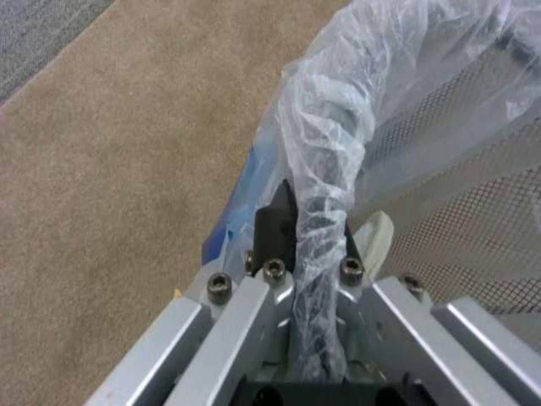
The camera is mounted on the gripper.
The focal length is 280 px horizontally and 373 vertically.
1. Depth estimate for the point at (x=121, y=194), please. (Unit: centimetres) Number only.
42.6
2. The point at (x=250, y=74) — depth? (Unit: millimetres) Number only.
569
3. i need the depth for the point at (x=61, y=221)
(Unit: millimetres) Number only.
396
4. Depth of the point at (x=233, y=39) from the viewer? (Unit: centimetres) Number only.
59.8
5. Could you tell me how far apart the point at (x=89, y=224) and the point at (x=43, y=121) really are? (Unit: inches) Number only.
6.7
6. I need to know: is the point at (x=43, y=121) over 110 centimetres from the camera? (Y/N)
N
